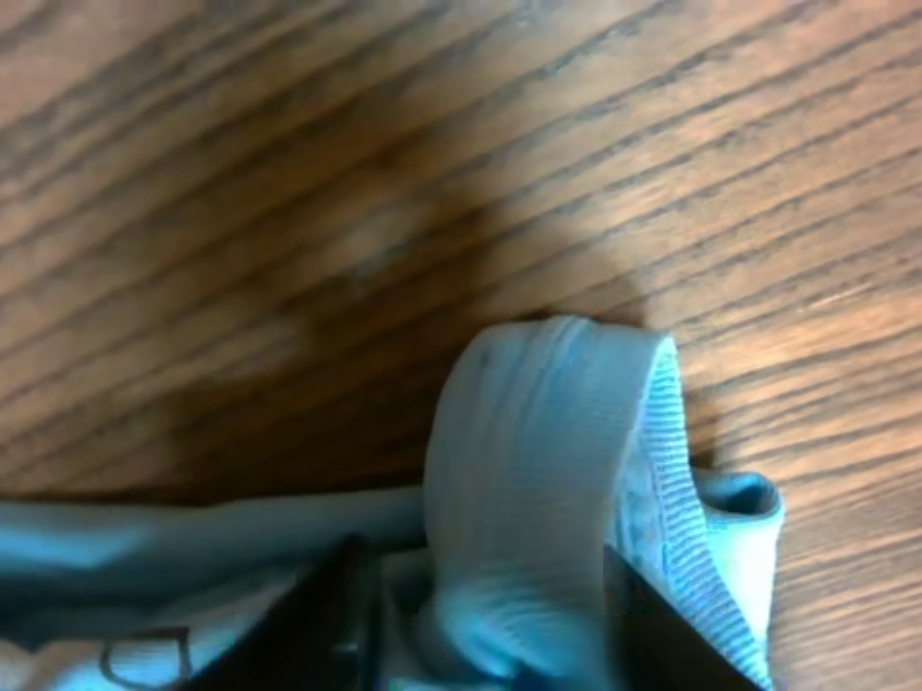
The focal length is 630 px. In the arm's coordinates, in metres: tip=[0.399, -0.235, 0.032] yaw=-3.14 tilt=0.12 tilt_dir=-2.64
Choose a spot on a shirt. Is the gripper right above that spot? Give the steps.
Shirt: at (538, 442)
Going straight down, the gripper lands at: (477, 568)
Gap right in the picture ≈ 0.010 m
Gap up in the picture ≈ 0.019 m
Picture right, in the arm's axes = (cos(yaw), sin(yaw)) = (cos(-3.14), sin(-3.14)) = (-1.000, -0.002)
Picture up, in the arm's axes = (-sin(yaw), cos(yaw)) = (0.002, -1.000)
Move = gap right × picture right + gap up × picture up = 0.010 × (-1.000, -0.002) + 0.019 × (0.002, -1.000) = (-0.010, -0.019) m
New position = tip + move = (0.399, -0.235) + (-0.010, -0.019) = (0.389, -0.254) m
Length of the move = √((-0.010)² + (-0.019)²) = 0.021 m
Lined up (within 0.02 m)? 0.021 ≥ 0.02, so no
